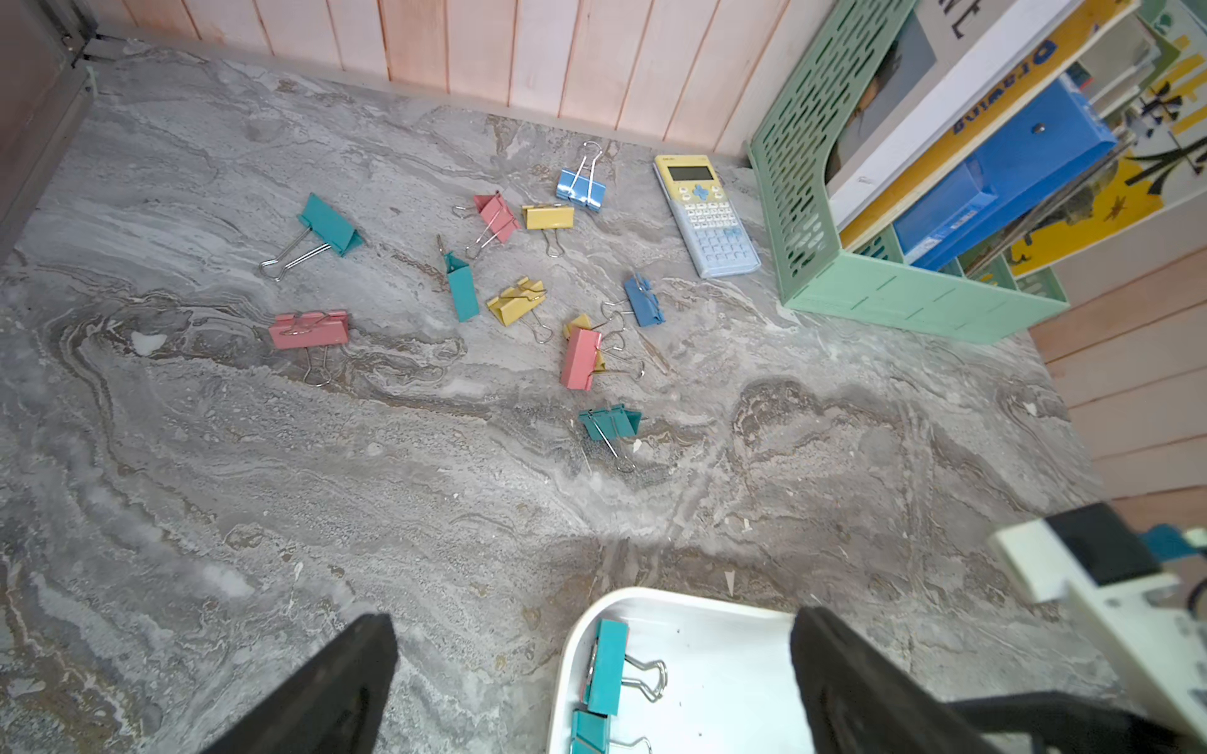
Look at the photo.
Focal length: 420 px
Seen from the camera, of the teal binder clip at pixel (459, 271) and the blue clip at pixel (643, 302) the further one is the blue clip.
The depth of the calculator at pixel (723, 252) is 47.4cm.
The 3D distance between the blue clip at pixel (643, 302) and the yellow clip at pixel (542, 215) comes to 13.2cm.
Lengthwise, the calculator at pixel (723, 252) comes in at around 16.0cm.
